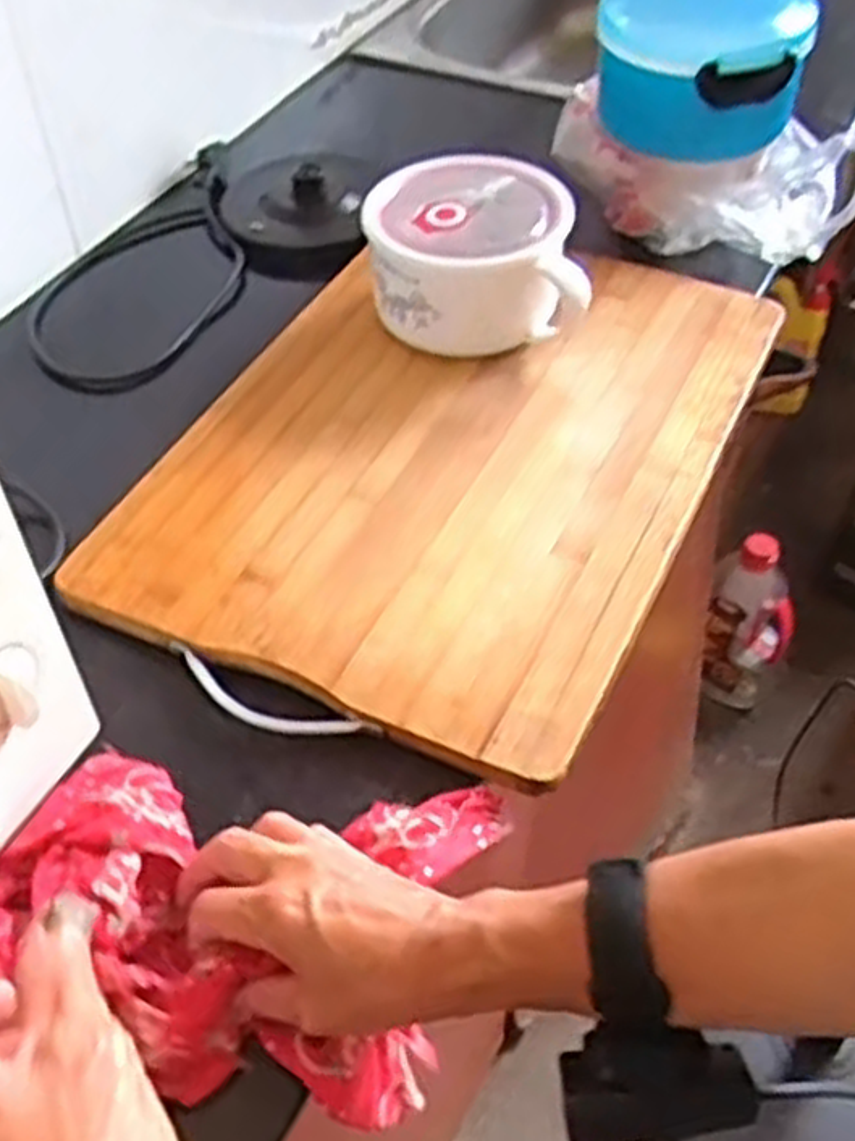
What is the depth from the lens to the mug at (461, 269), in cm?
77.7
